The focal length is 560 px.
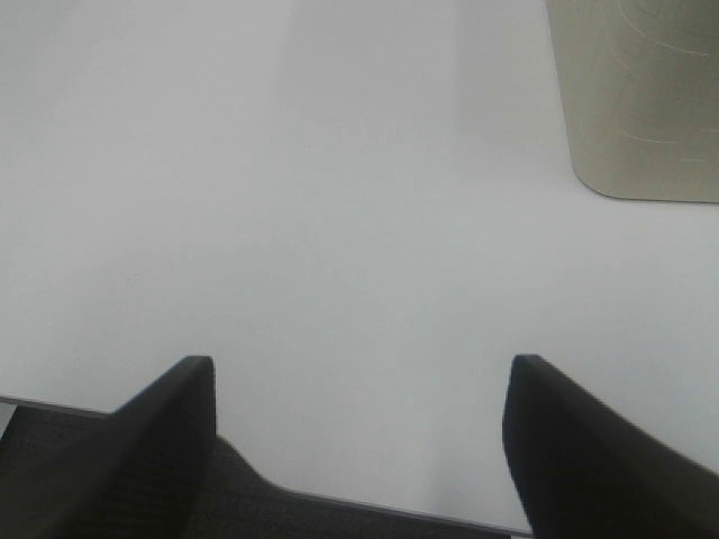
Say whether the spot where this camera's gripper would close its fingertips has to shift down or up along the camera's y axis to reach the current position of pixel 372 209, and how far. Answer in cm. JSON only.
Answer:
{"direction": "up", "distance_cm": 6.1}

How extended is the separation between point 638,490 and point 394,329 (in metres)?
0.282

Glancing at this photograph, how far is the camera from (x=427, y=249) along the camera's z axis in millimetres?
383

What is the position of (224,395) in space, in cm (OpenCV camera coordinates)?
(-8.0, 8.6, 33.4)

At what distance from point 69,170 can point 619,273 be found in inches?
15.90

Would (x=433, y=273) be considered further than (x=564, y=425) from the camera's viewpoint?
Yes

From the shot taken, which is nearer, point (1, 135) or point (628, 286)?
point (628, 286)

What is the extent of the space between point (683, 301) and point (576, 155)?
12.1 centimetres

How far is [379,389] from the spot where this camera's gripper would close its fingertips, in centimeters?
21.9

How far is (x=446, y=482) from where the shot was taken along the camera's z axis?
0.304 metres

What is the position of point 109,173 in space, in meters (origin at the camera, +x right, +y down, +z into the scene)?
(-0.190, -0.058, 0.430)

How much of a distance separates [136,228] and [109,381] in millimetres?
112

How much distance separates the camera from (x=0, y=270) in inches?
15.27

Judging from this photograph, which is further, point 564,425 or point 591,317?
point 591,317

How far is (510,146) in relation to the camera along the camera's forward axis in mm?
430

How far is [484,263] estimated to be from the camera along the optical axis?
37.6 centimetres

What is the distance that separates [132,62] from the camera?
1.634 feet

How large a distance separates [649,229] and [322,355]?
237mm

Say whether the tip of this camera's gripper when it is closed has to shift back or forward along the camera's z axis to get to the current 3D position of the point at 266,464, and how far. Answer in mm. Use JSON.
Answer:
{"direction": "forward", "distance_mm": 193}

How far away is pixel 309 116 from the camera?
455mm

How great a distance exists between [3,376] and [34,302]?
5.1 cm

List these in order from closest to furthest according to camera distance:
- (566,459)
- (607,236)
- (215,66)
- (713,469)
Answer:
1. (566,459)
2. (713,469)
3. (607,236)
4. (215,66)

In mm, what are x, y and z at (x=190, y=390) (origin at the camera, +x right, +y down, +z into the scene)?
(-31, 25, 102)

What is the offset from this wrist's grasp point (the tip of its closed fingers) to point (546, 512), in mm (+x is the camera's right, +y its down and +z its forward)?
(33, 15, -20)

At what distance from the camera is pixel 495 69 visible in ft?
1.560

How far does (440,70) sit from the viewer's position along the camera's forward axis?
478mm

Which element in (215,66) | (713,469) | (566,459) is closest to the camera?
(566,459)
